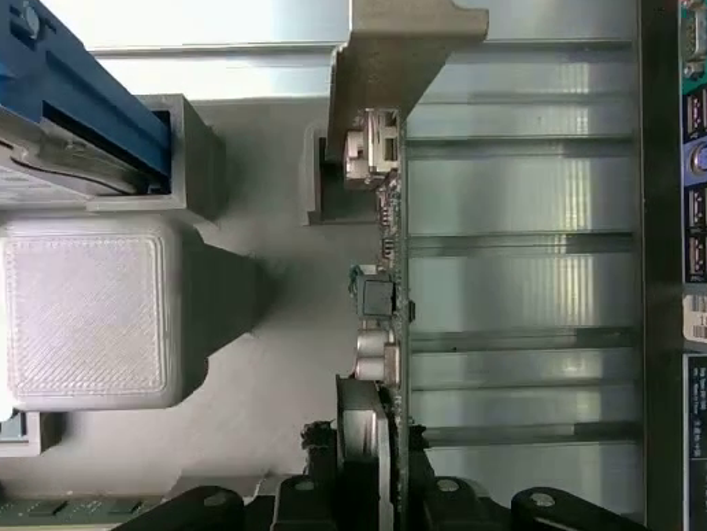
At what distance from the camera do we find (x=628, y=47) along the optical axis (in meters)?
0.23

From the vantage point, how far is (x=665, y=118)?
212 mm

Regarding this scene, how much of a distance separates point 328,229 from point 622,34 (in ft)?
0.48

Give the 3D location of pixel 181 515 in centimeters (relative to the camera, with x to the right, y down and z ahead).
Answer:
(-3.1, 4.5, 9.3)

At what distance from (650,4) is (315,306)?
0.569 ft

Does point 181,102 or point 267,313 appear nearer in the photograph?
point 181,102

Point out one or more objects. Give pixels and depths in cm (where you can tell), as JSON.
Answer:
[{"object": "gpu", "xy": [391, 297], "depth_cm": 13.8}, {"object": "grey holder block", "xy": [325, 179]}]

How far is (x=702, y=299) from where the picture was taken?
20.1 cm

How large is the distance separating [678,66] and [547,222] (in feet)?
0.24

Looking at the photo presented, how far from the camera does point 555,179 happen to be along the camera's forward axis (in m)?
0.23

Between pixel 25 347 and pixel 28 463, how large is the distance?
0.17 m

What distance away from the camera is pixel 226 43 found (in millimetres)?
224

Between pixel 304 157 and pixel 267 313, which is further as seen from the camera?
pixel 267 313

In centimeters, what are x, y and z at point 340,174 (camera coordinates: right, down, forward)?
(-0.5, -3.4, 20.6)

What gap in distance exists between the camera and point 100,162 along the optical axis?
0.14m

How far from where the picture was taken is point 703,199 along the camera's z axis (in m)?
0.20

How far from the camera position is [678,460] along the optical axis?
21.1 cm
